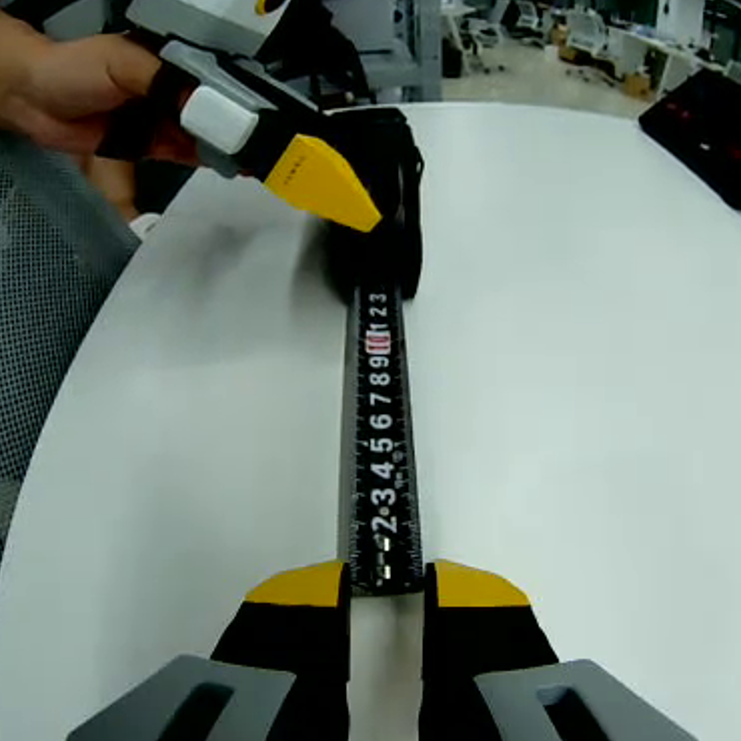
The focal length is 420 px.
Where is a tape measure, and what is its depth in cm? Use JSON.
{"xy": [385, 537], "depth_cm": 12.1}
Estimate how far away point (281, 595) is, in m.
0.081
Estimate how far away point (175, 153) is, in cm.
19.7
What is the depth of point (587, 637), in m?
0.109
